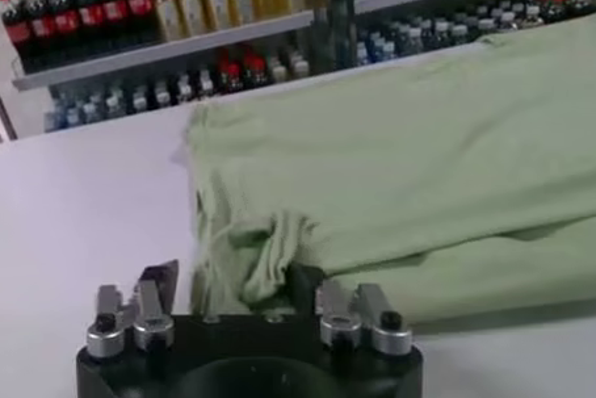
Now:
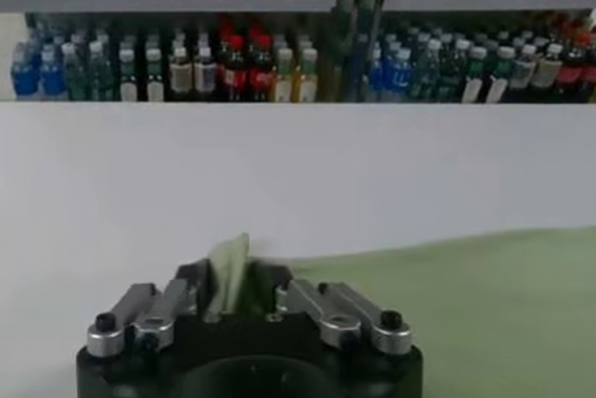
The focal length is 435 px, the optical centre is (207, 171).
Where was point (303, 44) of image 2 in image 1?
[294, 59]
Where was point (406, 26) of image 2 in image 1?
[387, 23]
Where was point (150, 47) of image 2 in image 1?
[159, 92]
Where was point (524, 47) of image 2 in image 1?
[503, 16]
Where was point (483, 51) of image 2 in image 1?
[464, 28]
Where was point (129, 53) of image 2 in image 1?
[141, 100]
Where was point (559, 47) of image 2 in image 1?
[538, 8]
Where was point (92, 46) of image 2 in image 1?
[109, 101]
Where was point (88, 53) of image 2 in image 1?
[107, 108]
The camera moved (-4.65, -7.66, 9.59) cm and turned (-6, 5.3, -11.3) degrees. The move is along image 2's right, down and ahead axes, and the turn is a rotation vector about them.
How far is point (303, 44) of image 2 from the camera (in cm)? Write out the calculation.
Match in image 1: (294, 59)
Lens distortion: small
Without the rotation = (294, 59) rotated by (6, -5.3, 11.3) degrees = (280, 27)
Parallax in x = 280 - 303 = -23 px
Pixels from centre = 280 - 207 = 73 px
Depth = (focal length · move right - pixels from centre · move ahead) / parallax = (435 · (-4.65) - 73 · 9.59) / (-23) = (-2022.75 - 700.07) / (-23) = -2722.82 / (-23) = 118.4 cm
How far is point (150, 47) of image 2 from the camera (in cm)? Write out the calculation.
Match in image 1: (159, 92)
Lens distortion: small
Without the rotation = (159, 92) rotated by (6, -5.3, 11.3) degrees = (138, 30)
Parallax in y = 30 - 47 = -17 px
Pixels from centre = 30 - 171 = -141 px
Depth = (focal length · move down - pixels from centre · move ahead) / parallax = (435 · (-7.66) - (-141) · 9.59) / (-17) = (-3332.1 - (-1352.19)) / (-17) = -1979.91 / (-17) = 116.5 cm
